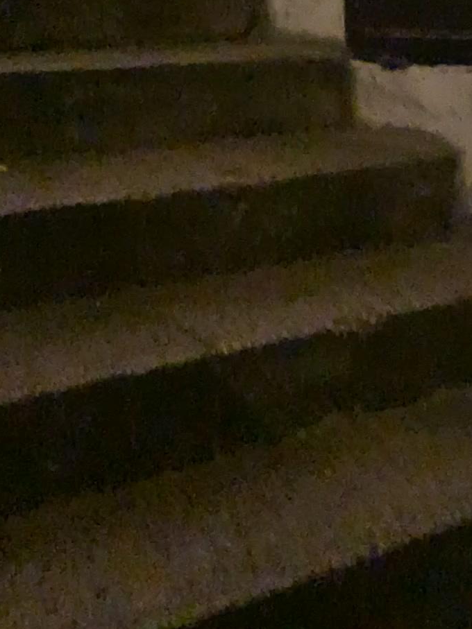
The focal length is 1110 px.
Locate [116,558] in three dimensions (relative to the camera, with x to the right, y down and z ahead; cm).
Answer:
(-13, 28, 132)

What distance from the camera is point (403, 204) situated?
204cm

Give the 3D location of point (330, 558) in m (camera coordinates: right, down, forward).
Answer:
(0.11, 0.29, 1.33)

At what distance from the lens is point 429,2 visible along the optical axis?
198cm

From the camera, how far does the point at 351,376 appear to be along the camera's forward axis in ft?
5.52

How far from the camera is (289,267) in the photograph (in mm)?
1881

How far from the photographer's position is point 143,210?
1778mm

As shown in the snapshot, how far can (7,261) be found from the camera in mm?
1679

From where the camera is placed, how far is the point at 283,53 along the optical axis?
2.18 metres

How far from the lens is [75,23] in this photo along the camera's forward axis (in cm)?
221

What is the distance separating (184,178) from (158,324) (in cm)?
32

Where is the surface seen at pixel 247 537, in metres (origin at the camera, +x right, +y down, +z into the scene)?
(0.01, 0.26, 1.35)

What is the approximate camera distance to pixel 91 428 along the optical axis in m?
1.48
